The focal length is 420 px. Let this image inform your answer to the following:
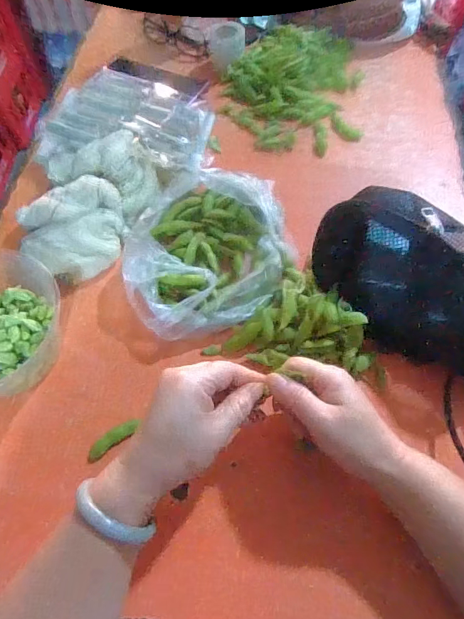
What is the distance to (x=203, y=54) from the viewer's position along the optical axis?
26.60 inches

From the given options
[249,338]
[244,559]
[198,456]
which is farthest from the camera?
[249,338]

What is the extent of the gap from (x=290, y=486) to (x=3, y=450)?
266 millimetres

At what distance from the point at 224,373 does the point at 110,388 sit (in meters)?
0.151

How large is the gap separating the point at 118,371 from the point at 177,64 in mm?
512

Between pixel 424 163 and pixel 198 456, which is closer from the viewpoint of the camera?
pixel 198 456

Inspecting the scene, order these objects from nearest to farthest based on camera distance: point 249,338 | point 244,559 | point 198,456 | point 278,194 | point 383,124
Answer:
1. point 198,456
2. point 244,559
3. point 249,338
4. point 278,194
5. point 383,124

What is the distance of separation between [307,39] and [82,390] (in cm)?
60.9

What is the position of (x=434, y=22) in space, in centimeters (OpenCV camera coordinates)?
(33.3, -46.9, 68.8)

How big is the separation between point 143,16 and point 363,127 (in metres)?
0.413

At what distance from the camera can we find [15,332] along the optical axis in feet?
1.299

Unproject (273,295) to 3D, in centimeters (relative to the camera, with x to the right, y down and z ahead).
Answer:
(4.4, -1.5, 44.5)

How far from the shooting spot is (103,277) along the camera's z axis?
1.537ft

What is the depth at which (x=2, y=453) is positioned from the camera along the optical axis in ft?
1.278

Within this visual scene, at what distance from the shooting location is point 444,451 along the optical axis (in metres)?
0.380

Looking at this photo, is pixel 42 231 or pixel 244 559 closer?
pixel 244 559

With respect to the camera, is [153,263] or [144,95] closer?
[153,263]

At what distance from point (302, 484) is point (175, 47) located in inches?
26.44

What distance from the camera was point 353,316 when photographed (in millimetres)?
404

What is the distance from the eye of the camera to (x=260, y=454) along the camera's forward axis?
15.05 inches

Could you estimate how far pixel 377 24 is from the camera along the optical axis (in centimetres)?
63.3

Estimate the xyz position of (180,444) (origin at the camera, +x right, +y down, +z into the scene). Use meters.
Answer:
(-0.037, 0.095, 0.297)

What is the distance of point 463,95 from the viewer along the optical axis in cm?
182.1
